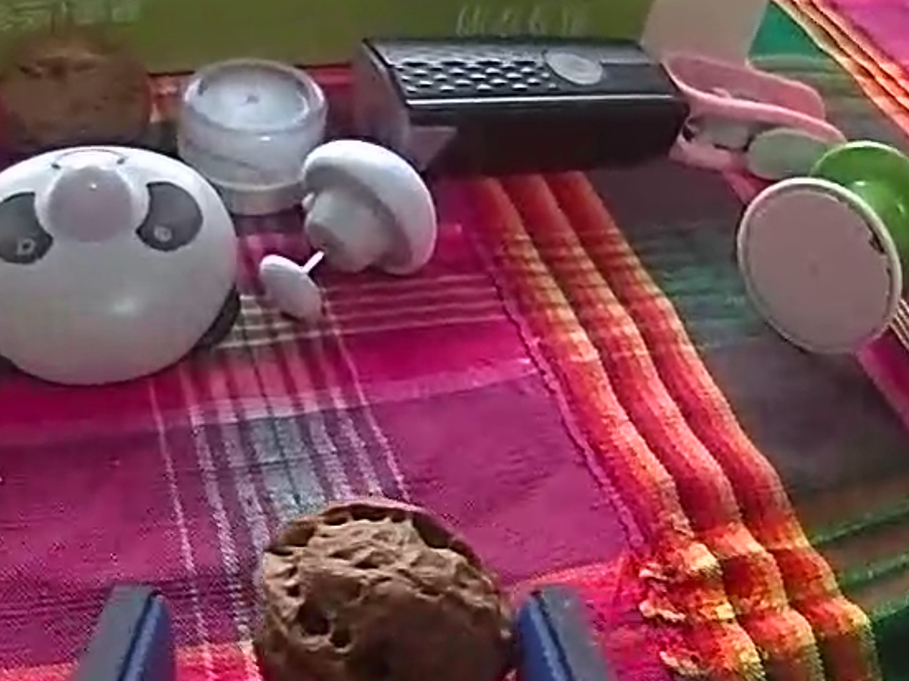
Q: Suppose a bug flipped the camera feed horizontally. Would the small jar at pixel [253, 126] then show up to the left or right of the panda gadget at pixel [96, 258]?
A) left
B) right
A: A
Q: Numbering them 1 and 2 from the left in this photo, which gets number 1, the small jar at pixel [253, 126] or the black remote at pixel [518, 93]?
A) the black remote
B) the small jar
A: B
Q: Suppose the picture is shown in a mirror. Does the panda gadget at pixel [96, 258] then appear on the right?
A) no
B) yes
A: B
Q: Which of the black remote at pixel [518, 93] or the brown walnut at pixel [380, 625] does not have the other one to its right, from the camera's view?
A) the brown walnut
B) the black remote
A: B
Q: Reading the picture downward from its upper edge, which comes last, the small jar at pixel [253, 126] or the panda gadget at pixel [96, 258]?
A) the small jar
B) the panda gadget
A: B
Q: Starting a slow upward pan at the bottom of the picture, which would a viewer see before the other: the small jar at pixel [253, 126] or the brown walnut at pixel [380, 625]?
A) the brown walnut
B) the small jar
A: A
